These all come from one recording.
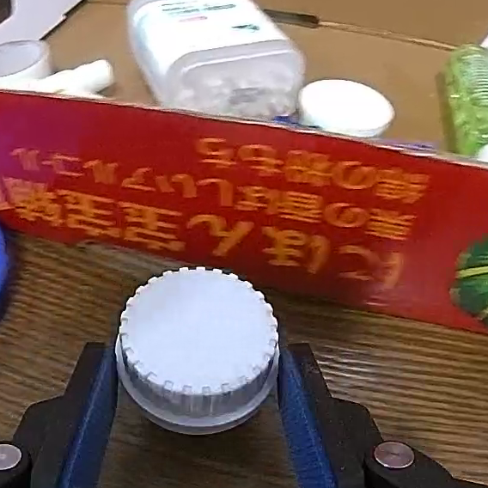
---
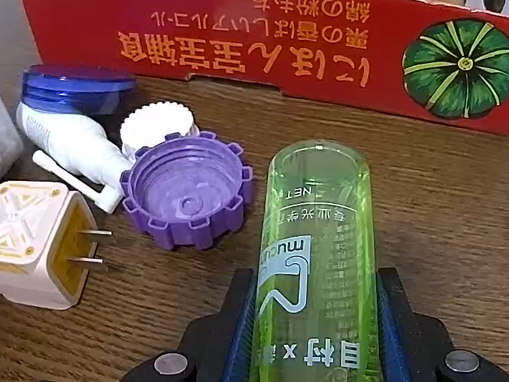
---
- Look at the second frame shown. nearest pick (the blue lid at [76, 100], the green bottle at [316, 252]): The green bottle
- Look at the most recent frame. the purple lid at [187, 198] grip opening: 2.0 inches
